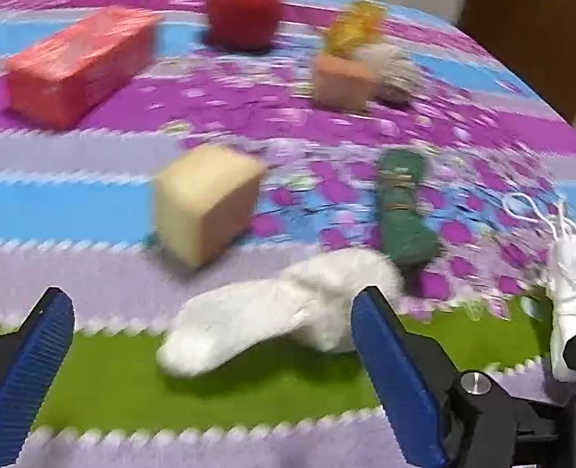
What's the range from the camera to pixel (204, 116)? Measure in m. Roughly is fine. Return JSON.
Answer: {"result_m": 0.30}
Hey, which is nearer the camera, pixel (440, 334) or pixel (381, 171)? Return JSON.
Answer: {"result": "pixel (440, 334)"}
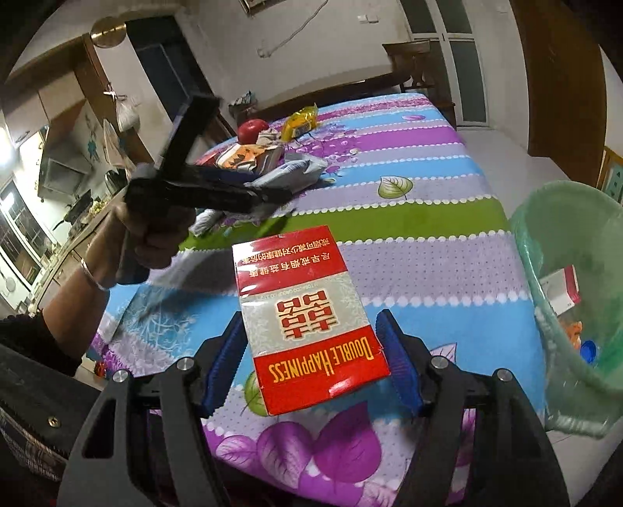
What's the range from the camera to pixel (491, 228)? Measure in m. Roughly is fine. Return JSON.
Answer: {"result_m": 0.16}
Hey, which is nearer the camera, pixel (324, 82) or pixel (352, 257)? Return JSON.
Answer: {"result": "pixel (352, 257)"}
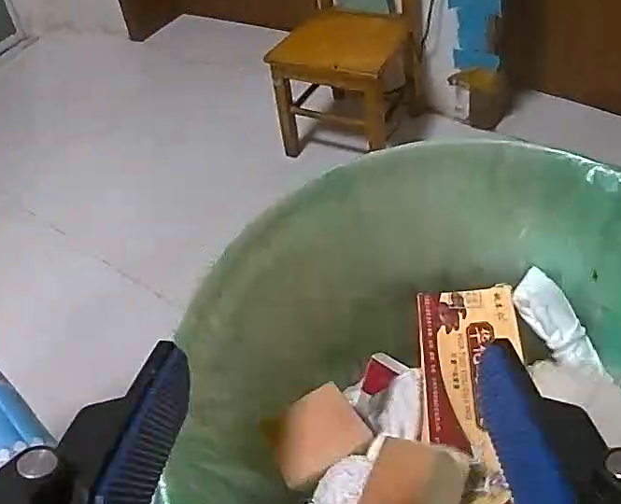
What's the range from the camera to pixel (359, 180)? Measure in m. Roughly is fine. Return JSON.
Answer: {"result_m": 0.26}
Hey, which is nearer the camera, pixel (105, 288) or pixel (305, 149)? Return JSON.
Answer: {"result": "pixel (105, 288)"}
